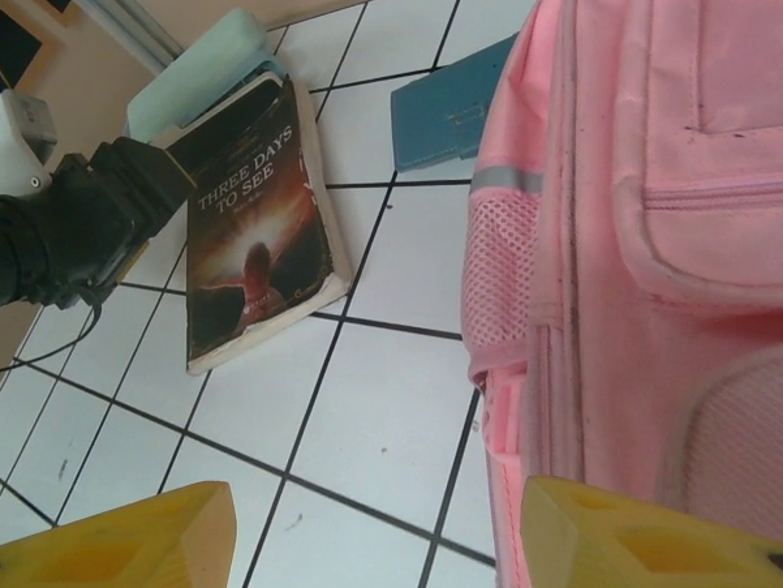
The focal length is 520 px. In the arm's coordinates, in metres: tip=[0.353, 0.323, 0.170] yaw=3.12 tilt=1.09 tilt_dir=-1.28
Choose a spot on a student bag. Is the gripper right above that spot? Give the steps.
Student bag: at (652, 193)
Going straight down, the gripper lands at: (570, 567)
Error right in the image ≈ 0.066 m
Error up in the image ≈ 0.098 m
Image right, in the arm's axes = (cos(yaw), sin(yaw)) = (cos(3.12), sin(3.12)) = (-1.000, 0.022)
Image up, in the arm's axes = (-sin(yaw), cos(yaw)) = (-0.022, -1.000)
Move = error right * image right + error up * image up = 0.066 * (-1.000, 0.022) + 0.098 * (-0.022, -1.000) = (-0.068, -0.097) m
New position = tip + move = (0.353, 0.323) + (-0.068, -0.097) = (0.285, 0.226) m
Distance to move = sqrt((-0.068)^2 + (-0.097)^2) = 0.118 m
Lined up (within 0.02 m)? 0.118 >= 0.02, so no
